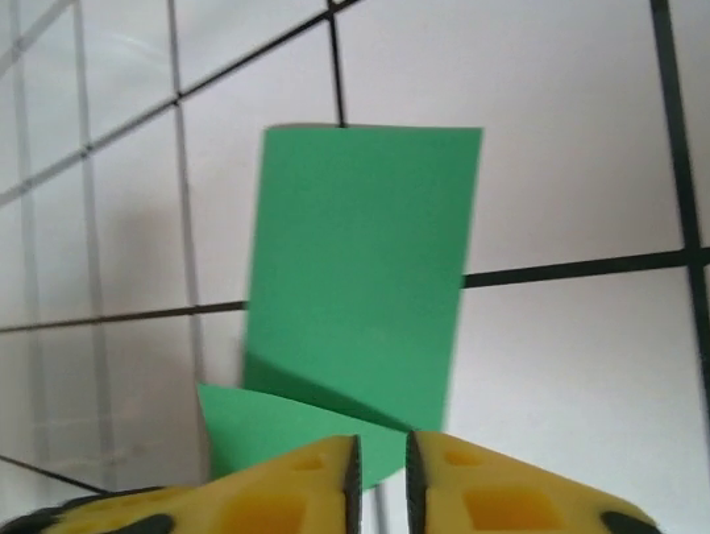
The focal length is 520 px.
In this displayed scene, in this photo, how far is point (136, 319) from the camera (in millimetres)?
278

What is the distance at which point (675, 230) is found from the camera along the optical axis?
117 millimetres

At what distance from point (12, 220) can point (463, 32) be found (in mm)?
380

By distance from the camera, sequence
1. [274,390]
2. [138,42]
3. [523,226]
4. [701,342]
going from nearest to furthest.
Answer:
[701,342]
[523,226]
[274,390]
[138,42]

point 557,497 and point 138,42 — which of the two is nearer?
point 557,497

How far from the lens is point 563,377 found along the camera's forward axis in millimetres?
134

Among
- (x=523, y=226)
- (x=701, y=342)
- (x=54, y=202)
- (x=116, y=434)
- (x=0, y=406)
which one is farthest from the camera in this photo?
(x=0, y=406)

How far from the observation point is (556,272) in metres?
0.135

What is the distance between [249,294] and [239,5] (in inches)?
4.75

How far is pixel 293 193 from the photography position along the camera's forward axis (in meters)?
0.198

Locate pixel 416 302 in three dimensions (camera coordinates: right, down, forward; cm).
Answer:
(2.0, 1.1, 16.3)

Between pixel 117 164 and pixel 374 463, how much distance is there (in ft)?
0.708

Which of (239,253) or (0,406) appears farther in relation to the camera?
(0,406)

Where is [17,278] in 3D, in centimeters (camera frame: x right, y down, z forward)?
(-25.0, 0.9, 39.2)

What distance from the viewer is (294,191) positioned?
19.8 cm

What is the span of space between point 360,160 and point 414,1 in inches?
2.05

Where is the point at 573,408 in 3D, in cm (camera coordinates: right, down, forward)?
(5.7, 3.7, 13.3)

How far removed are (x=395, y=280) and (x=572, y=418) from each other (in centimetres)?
6.6

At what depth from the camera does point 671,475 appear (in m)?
0.118

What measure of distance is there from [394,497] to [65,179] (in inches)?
11.30

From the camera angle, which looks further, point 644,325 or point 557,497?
point 644,325

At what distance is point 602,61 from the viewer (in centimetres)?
12.7

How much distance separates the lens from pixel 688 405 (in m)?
0.116
